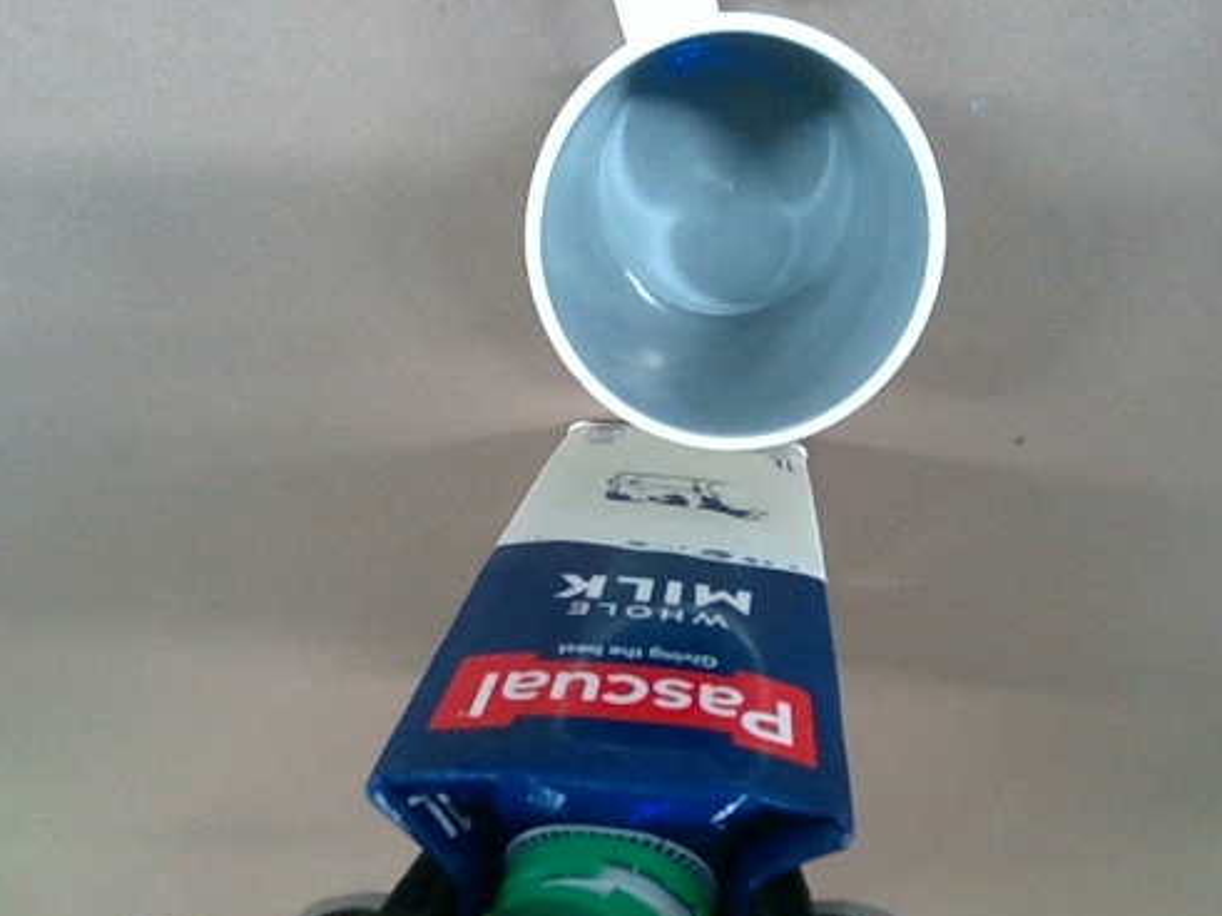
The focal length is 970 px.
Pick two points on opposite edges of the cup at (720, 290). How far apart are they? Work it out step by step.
Actual size: about 8.0 cm
Edge pixels: (684, 441), (787, 20)
Apparent size = sqrt((787 - 684)^2 + (441 - 20)^2) = 433 px
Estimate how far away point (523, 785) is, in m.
0.130
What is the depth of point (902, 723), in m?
0.352
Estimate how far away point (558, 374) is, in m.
0.297
